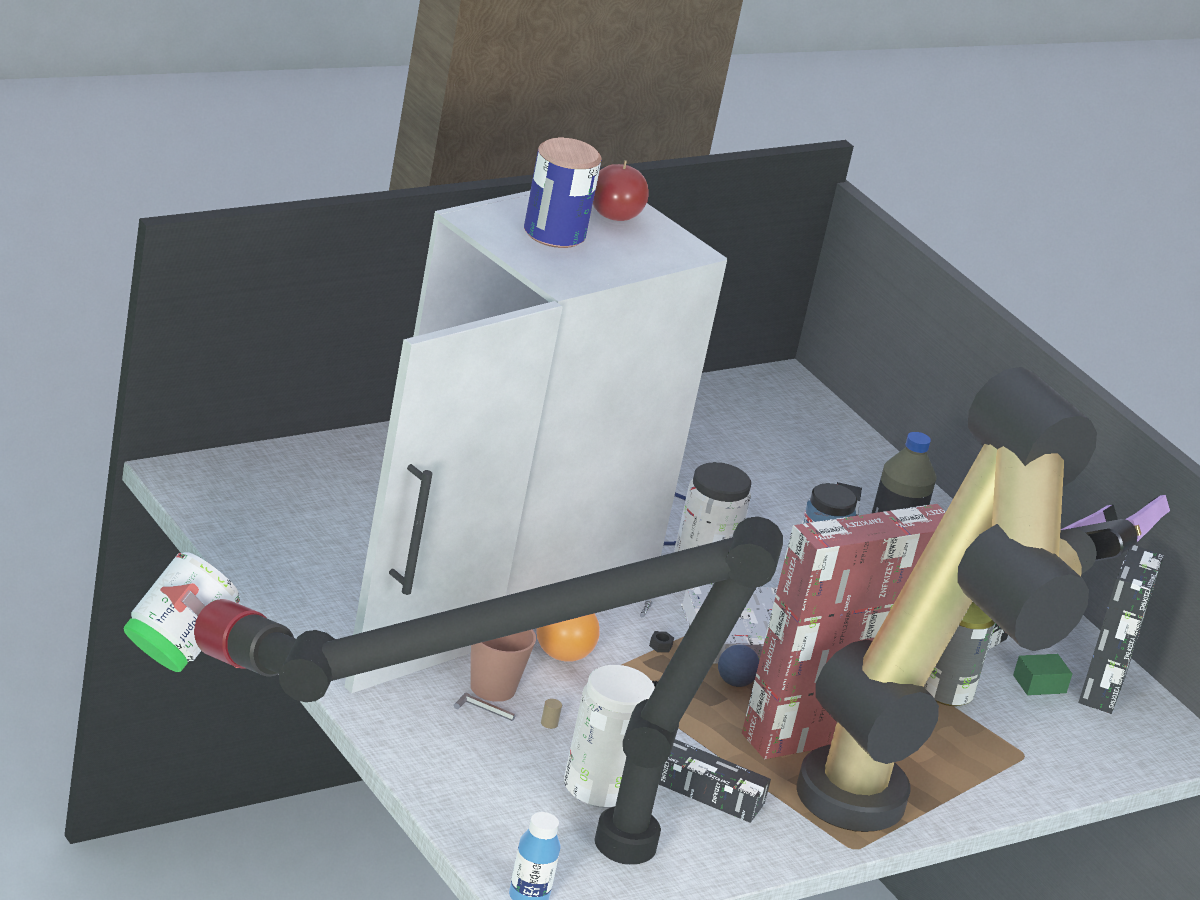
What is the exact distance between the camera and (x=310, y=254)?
163.84 inches

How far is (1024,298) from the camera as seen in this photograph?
641.3 centimetres

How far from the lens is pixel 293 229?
4.126 m

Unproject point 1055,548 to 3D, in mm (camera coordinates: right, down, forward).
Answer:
(491, 106, 3574)

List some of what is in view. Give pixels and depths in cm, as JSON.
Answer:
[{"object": "box", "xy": [1120, 628], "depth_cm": 403.0}, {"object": "block", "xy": [1042, 674], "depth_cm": 408.0}]

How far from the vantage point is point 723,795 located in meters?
3.761

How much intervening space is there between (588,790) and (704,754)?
15.6 cm

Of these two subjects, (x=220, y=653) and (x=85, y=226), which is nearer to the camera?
(x=220, y=653)

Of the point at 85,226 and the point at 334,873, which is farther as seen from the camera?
the point at 85,226

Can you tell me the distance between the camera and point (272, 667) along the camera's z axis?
137.12 inches

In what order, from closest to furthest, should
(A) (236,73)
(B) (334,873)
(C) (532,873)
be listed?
(C) (532,873) < (B) (334,873) < (A) (236,73)

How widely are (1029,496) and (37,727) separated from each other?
5.620 ft

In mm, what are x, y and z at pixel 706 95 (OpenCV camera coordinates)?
(161, -537, 5026)

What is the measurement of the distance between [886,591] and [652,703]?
1.266 feet

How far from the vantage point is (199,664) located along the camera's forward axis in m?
4.432

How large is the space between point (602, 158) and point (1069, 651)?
1.203m

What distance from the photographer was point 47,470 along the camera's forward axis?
526.6 cm

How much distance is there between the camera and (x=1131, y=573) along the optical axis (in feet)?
13.185
